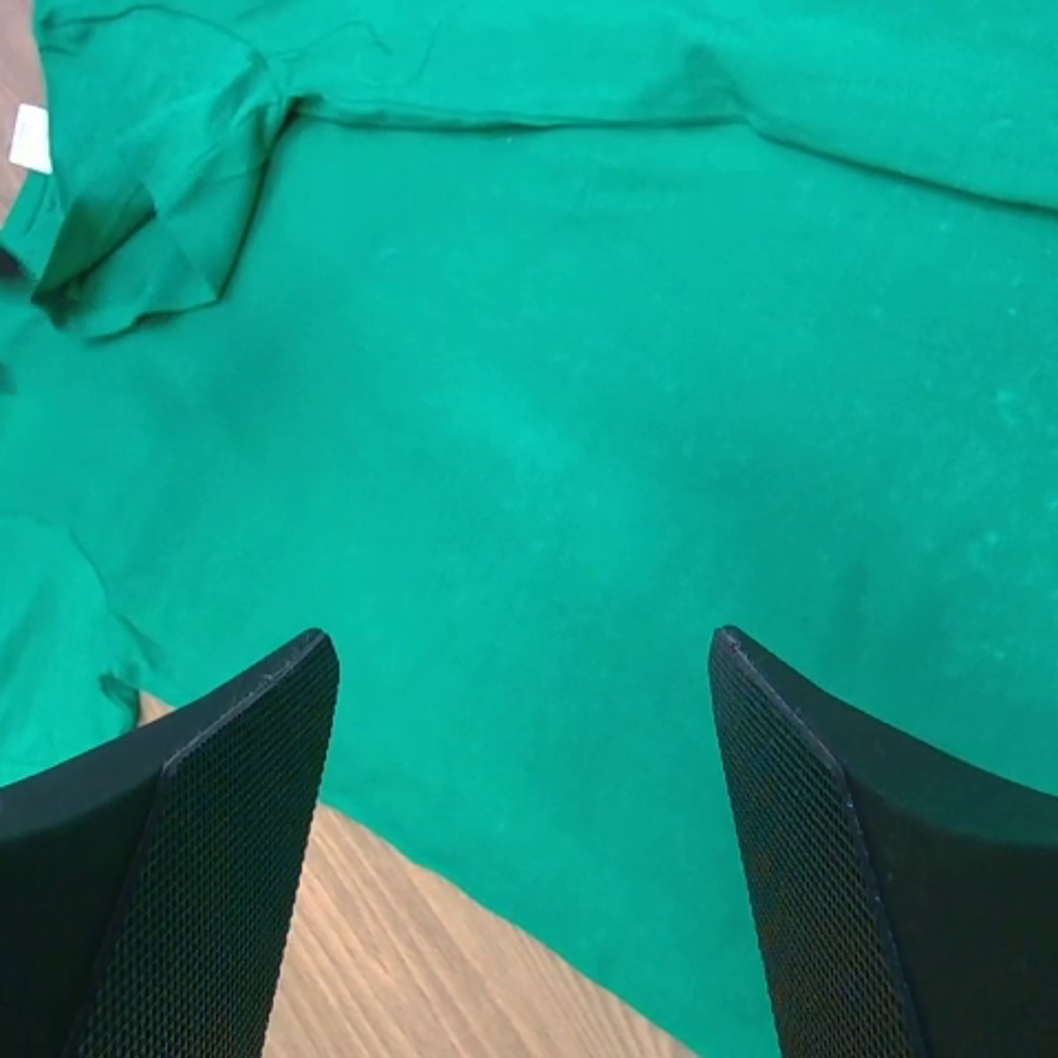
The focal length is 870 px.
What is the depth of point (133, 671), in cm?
38.3
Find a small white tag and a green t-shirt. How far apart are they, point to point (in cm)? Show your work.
Small white tag: pixel (29, 153), depth ≈ 46.2 cm
Green t-shirt: pixel (525, 342), depth ≈ 30.9 cm
Difference in the image plane ≈ 30.6 cm
Depth difference = 46.2 − 30.9 = 15.3 cm
Total distance = √(difference in the image plane² + depth difference²) = √(30.6² + 15.3²) = 34.2 cm
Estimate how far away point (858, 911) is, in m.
0.077
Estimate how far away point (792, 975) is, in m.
0.099
